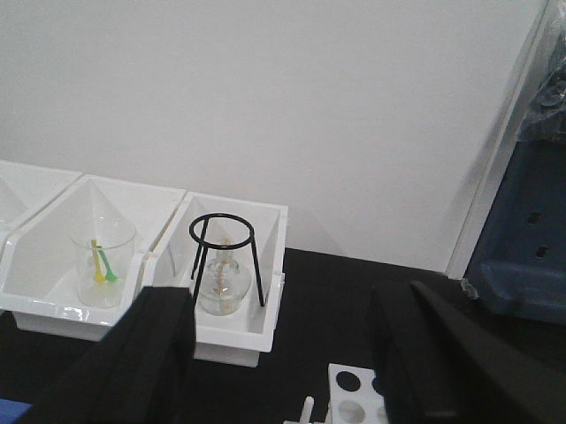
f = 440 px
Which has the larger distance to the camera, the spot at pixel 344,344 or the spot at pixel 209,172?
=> Of the spot at pixel 344,344 and the spot at pixel 209,172, the more remote from the camera is the spot at pixel 209,172.
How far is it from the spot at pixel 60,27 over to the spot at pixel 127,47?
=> In the real scene, the spot at pixel 60,27 and the spot at pixel 127,47 are separated by 9.9 cm, point to point.
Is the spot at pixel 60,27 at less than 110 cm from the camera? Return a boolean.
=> true
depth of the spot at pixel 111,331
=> Measured from the camera, the spot at pixel 111,331 is 9.0 cm away.
